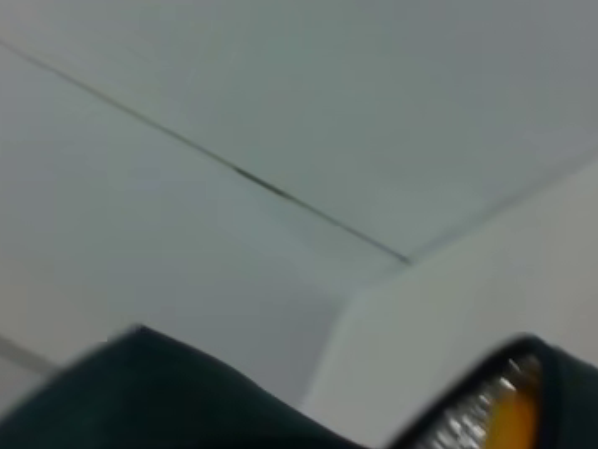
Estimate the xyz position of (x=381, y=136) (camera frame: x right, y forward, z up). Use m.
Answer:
(0.051, 0.631, 0.055)

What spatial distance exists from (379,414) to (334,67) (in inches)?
9.03

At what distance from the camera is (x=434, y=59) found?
55.4 cm

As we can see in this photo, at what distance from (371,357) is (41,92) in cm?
30.4

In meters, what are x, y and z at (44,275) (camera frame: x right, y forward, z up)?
(-0.261, 1.039, -0.052)

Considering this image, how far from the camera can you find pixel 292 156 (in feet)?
2.242

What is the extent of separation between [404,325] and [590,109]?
0.227 meters

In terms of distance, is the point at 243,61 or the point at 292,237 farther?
the point at 292,237

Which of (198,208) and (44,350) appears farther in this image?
(44,350)

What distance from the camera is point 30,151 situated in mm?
800

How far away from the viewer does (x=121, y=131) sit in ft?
2.387

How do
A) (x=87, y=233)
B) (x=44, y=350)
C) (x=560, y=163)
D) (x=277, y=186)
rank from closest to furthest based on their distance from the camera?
(x=560, y=163) < (x=277, y=186) < (x=87, y=233) < (x=44, y=350)

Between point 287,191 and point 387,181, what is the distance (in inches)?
3.42

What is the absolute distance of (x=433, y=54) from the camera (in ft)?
1.805

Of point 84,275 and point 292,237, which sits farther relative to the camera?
point 84,275

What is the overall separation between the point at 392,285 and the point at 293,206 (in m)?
0.103

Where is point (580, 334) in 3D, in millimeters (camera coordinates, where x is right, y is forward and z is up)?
(133, 486, -52)

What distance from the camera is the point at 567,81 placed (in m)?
0.532

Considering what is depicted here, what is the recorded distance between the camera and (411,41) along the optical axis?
0.547 meters

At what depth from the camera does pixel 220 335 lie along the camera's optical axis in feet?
3.291

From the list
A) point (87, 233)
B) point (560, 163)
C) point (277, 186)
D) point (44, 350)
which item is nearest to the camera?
point (560, 163)

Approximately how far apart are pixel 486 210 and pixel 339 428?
0.188 meters

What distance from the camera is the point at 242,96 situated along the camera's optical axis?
25.34 inches
